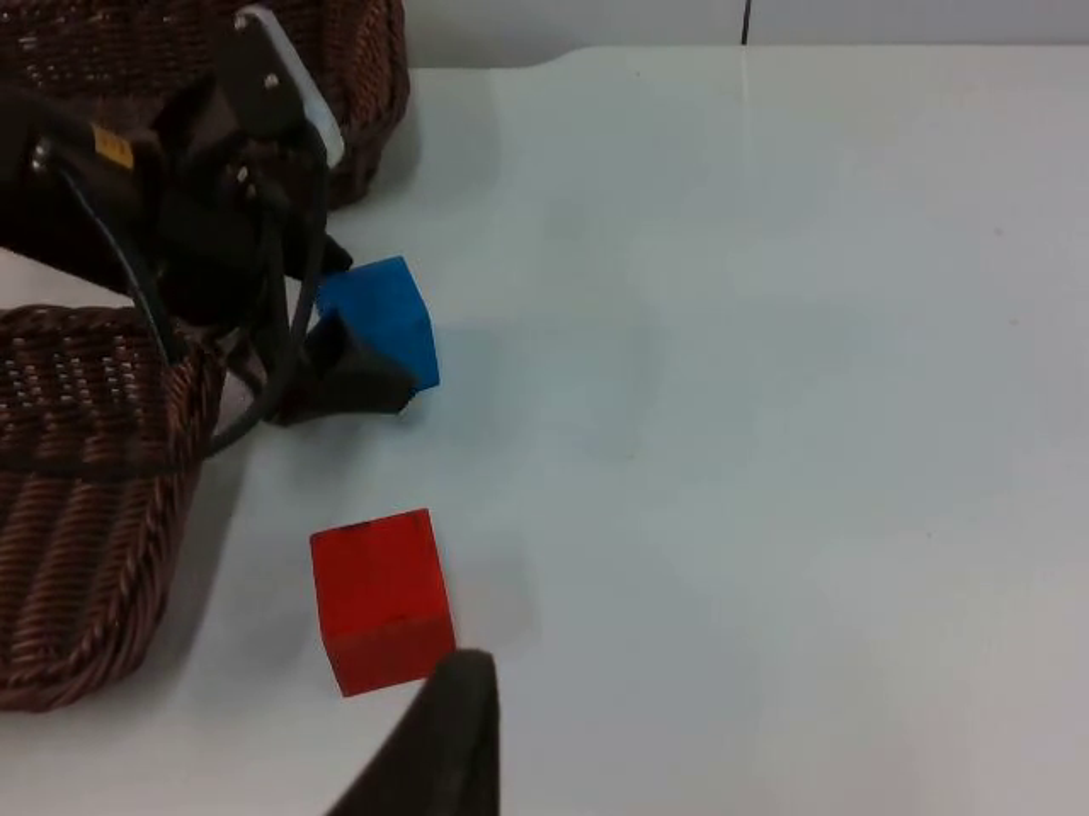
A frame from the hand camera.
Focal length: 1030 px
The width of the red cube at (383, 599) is 5 cm.
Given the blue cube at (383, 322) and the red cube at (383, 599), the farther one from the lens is the blue cube.
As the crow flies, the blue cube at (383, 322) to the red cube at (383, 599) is 15 cm.
